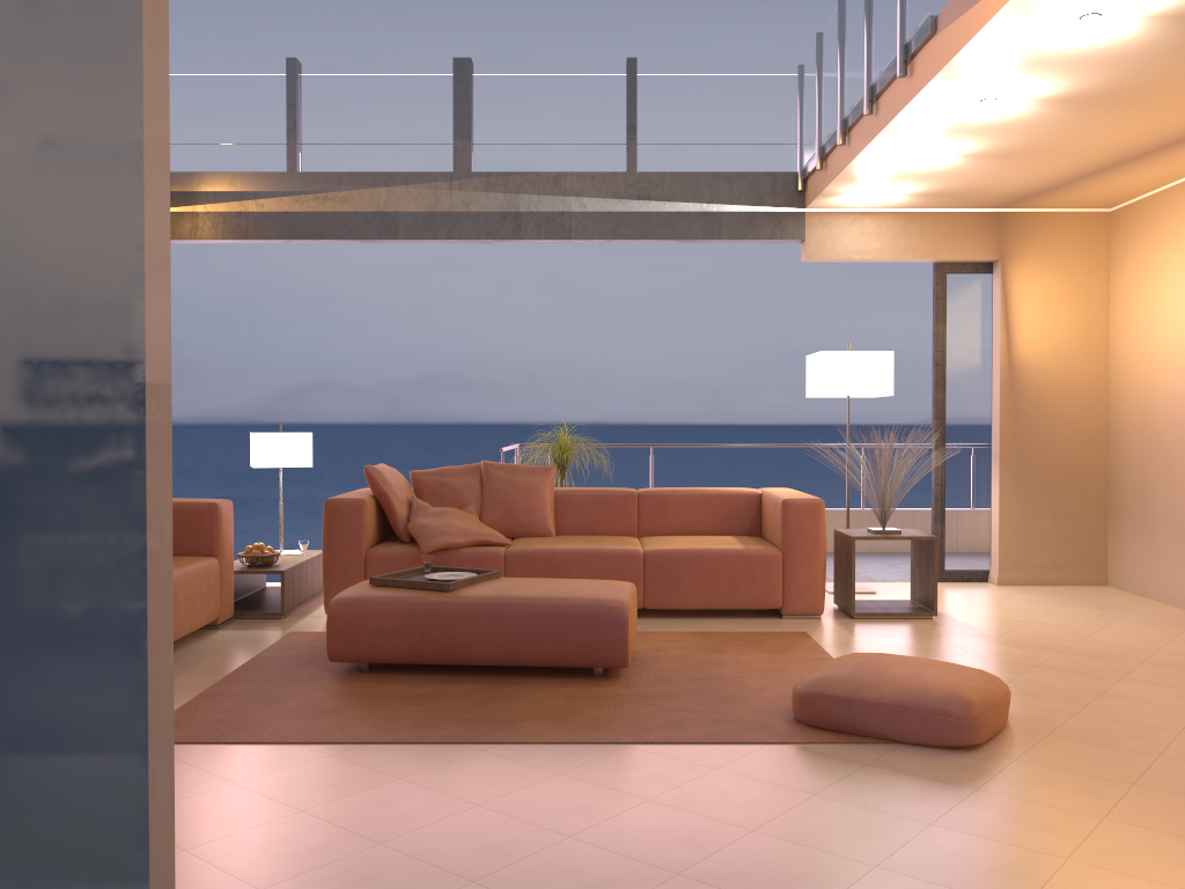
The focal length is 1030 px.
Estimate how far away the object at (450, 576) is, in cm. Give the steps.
Edges: (424, 576), (476, 576)
Physical span ≈ 23.9 cm
Span in the image = 476 - 424 = 52 px
Distance from the camera = focal length * physical span / span in the image = 1030 * 23.9 / 52 = 473.4 cm
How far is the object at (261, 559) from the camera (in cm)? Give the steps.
Edges: (237, 557), (279, 557)
Physical span ≈ 23.5 cm
Span in the image = 279 - 237 = 42 px
Distance from the camera = focal length * physical span / span in the image = 1030 * 23.5 / 42 = 576.3 cm
